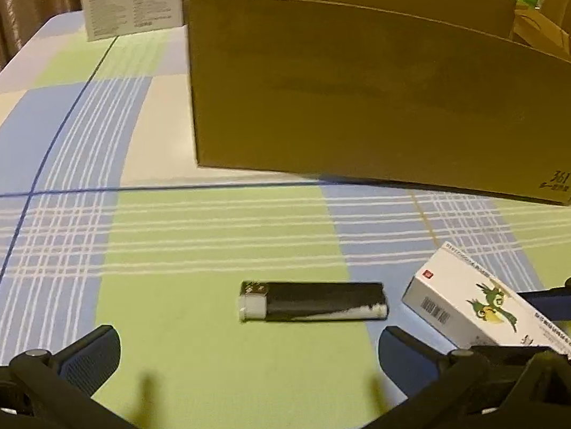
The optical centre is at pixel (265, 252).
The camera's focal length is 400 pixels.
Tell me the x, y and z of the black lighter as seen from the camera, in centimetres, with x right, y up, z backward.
[3.3, -3.6, -20.6]
